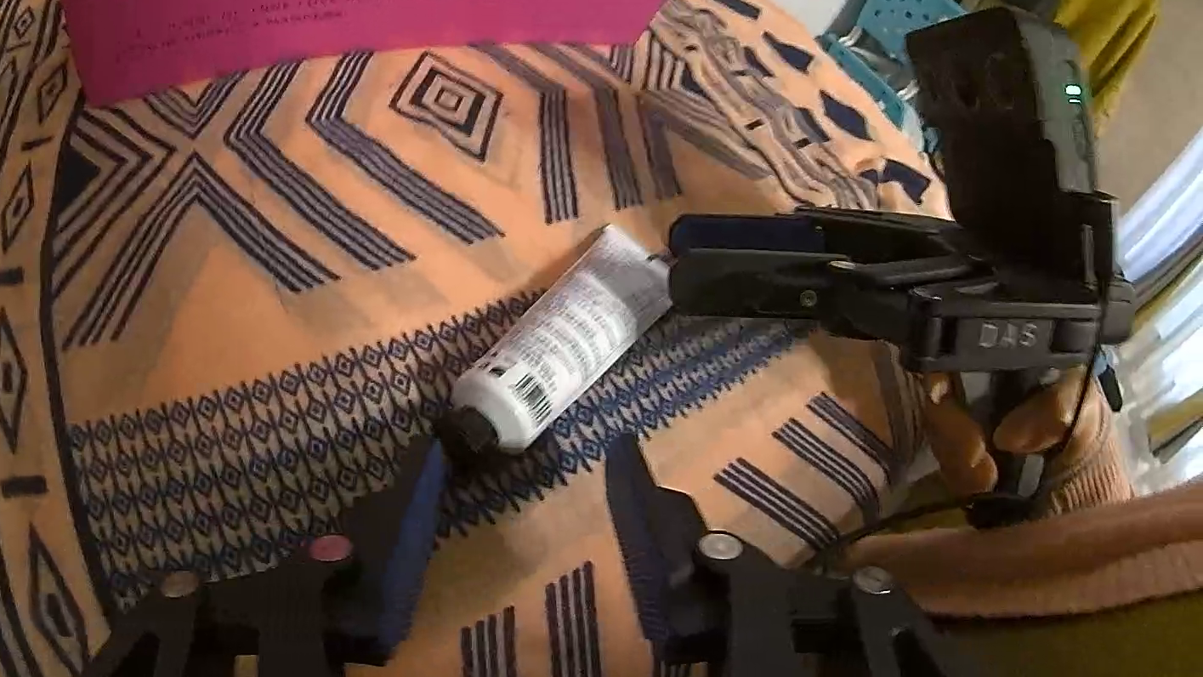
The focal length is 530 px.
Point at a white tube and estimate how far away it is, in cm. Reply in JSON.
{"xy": [610, 297], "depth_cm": 15.4}
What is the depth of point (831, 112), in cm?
33.1
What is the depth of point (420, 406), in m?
0.135
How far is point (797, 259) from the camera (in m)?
0.129
